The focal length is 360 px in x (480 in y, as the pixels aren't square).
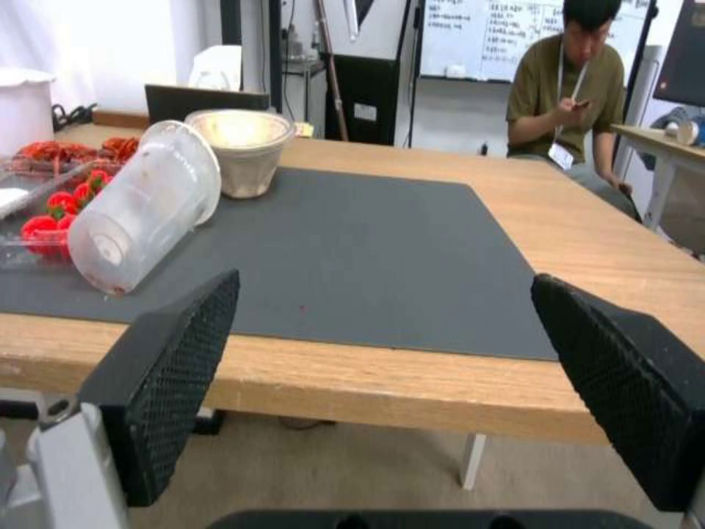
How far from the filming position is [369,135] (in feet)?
8.849

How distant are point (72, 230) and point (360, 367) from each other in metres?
0.229

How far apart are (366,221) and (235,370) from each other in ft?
0.785

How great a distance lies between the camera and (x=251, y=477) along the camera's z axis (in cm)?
101.0

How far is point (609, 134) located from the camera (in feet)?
5.540

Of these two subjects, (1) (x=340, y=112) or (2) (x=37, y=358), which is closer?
(2) (x=37, y=358)

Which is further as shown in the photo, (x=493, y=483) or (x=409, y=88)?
(x=409, y=88)

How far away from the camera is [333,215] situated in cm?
43.8

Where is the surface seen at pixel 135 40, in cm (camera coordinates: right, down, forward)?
(-44.6, -34.4, 71.7)

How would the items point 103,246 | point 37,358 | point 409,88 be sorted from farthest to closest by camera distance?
point 409,88, point 103,246, point 37,358

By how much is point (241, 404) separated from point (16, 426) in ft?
4.307

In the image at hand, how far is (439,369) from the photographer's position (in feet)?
0.767

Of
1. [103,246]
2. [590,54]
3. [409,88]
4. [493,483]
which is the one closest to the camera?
[103,246]

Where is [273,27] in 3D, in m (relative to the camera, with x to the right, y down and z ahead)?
(-0.299, -0.662, 1.311)

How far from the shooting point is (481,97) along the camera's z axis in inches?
105.30

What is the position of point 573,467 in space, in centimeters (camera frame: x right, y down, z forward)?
(69.3, 47.8, 111.4)

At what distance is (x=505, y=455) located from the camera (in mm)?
1132

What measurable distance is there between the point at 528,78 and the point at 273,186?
158.6cm

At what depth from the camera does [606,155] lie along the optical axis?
1704mm

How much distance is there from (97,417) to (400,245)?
0.335m

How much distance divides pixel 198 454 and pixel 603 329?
3.841 feet

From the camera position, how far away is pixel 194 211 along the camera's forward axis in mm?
343
